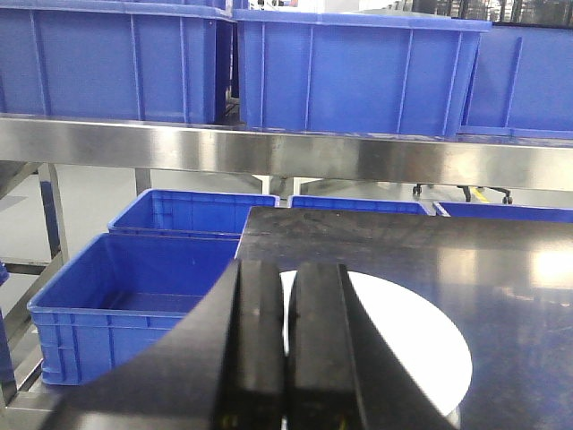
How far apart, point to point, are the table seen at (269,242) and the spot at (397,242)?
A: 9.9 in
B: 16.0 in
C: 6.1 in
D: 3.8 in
C
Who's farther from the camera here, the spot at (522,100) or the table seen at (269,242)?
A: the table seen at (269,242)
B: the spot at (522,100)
B
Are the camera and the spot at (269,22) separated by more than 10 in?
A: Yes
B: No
A
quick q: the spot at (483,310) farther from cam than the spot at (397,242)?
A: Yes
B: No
B
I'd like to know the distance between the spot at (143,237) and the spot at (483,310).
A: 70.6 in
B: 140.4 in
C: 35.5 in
C
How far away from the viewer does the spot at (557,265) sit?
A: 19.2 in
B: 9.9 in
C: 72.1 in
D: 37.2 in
A
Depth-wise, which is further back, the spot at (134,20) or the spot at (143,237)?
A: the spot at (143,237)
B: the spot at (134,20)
A
